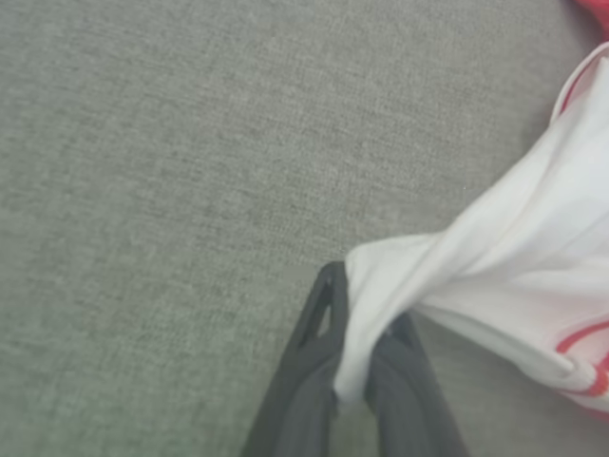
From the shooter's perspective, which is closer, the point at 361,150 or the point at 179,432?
the point at 179,432

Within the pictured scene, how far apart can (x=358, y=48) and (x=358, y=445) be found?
5.51 inches

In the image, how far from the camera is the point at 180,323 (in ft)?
0.392

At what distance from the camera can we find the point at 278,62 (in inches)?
6.60

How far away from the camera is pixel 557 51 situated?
0.204m

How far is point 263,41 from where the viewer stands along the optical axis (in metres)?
0.172

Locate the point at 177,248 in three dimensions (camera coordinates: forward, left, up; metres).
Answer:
(0.128, 0.033, -0.005)

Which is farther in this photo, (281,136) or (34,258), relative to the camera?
(281,136)

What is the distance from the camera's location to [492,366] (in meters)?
0.124

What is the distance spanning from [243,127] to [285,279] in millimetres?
53

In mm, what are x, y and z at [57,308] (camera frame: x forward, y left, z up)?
(118, 59, -19)

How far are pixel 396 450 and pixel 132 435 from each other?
71mm

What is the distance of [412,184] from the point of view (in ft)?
0.487

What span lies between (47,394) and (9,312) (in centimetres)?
2.2

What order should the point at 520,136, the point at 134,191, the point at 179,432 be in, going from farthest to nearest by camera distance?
the point at 520,136 → the point at 134,191 → the point at 179,432

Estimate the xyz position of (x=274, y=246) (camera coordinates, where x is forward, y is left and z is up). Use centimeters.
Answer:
(13.2, 0.9, -0.5)

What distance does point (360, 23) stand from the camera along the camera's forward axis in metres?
0.188

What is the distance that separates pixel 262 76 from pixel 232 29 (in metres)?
0.025

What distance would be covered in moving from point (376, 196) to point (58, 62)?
4.19 inches

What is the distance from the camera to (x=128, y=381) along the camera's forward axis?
4.44 inches

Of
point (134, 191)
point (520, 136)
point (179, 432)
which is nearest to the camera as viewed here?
point (179, 432)

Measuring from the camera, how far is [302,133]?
0.499 feet

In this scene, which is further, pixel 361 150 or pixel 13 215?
pixel 361 150
